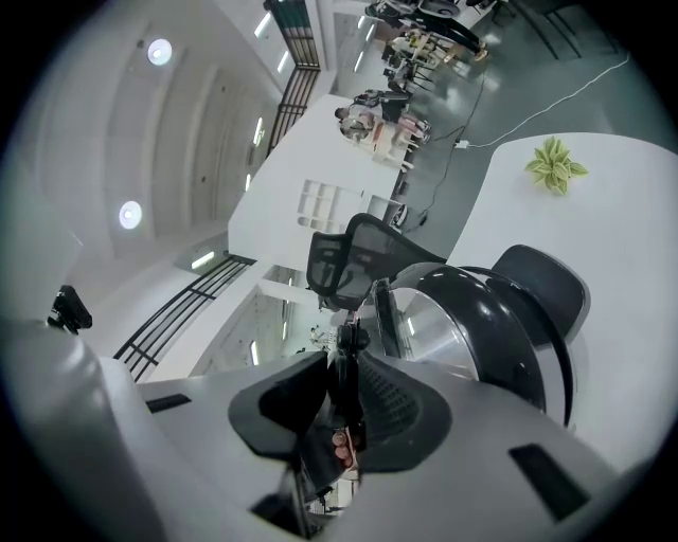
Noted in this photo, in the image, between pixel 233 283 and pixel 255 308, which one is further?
pixel 255 308

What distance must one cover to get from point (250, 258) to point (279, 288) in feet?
4.85

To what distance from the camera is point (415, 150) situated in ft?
8.20

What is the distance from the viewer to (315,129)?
8.845 ft

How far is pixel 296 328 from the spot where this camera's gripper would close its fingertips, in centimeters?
626.5

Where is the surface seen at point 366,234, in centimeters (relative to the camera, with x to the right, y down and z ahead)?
(9.0, -16.2, 63.9)

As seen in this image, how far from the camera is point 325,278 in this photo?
796mm

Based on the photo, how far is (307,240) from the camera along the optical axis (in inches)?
149.13

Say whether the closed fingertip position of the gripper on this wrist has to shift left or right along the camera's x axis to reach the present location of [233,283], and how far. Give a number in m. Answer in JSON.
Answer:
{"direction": "left", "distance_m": 2.395}

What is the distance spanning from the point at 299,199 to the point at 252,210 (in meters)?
1.23

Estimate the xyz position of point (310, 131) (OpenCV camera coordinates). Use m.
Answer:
(-0.704, -3.032, 2.717)

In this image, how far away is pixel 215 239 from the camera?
4.86m

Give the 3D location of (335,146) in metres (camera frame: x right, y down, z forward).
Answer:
(-0.183, -2.665, 2.831)

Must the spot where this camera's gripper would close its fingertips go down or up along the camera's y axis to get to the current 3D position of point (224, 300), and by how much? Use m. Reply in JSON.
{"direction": "down", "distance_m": 0.446}

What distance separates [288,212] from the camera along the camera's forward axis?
346.2cm

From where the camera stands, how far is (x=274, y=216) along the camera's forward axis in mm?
3514

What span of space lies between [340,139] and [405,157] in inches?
54.51

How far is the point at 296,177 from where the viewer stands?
312.4 cm

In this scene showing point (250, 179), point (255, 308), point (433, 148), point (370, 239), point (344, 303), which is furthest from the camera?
point (250, 179)

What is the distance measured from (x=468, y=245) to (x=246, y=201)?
14.372 ft

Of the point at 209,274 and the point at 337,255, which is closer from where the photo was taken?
the point at 337,255

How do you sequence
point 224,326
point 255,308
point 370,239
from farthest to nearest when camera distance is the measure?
point 255,308 > point 224,326 > point 370,239

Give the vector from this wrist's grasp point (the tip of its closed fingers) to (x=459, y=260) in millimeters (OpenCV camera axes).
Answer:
(301, -87, 252)

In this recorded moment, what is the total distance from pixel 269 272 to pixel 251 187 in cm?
215.6

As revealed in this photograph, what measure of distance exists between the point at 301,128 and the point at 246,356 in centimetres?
550.0

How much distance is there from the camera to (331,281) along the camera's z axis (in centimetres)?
79.8
